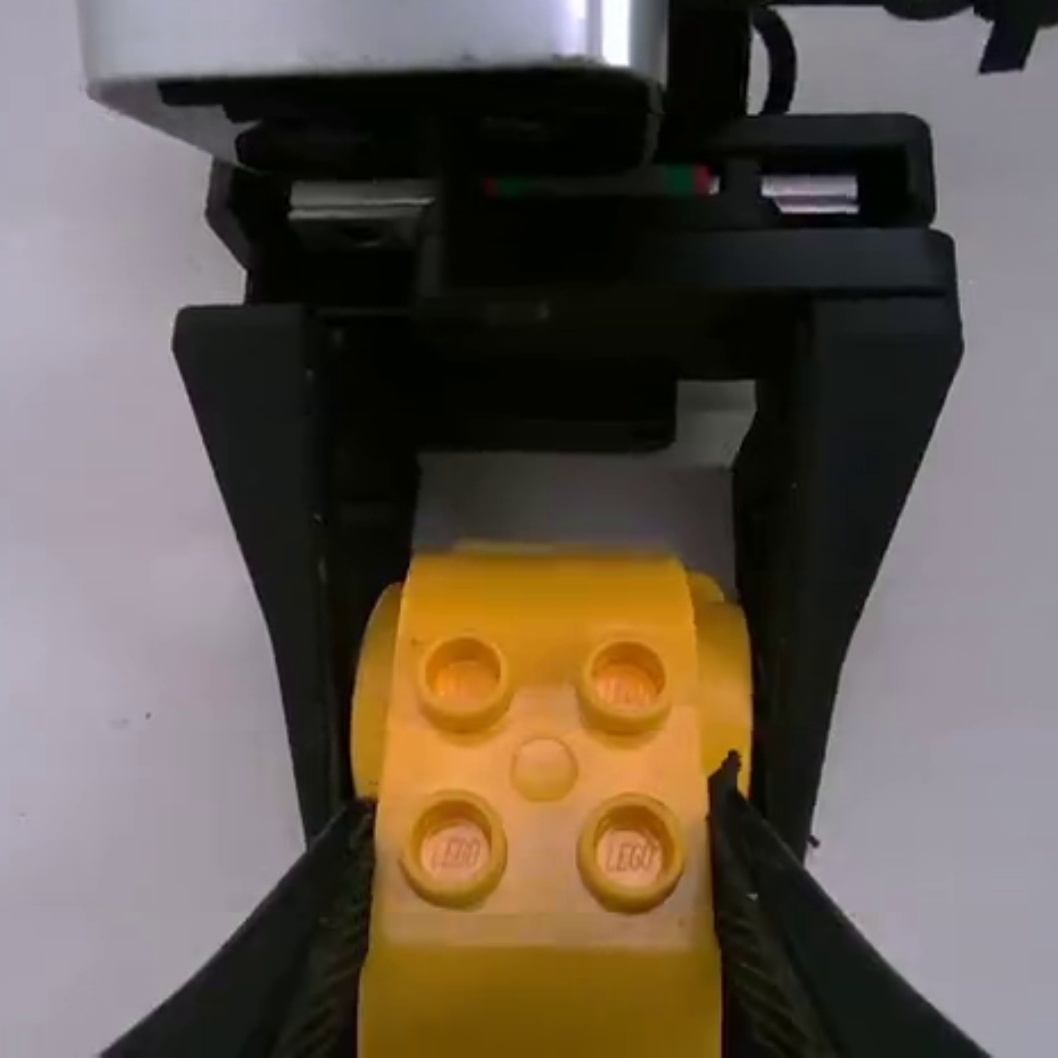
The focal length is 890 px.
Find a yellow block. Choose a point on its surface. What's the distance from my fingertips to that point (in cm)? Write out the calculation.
Where the fingertips would meet: pixel (542, 843), depth ~ 9.5 cm
Yellow block: pixel (551, 704), depth ~ 9.1 cm
Ahead = object depth - fingertip depth = 9.1 - 9.5 = -0.4 cm
Right of the fingertips ~ 0.1 cm
Down from the fingertips ~ -1.6 cm
Distance = sqrt(ahead**2 + right**2 + down**2) = sqrt((-0.4)**2 + 0.1**2 + (-1.6)**2) = 1.7 cm
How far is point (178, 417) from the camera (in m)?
0.189
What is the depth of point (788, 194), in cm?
11.6
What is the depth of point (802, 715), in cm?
11.8
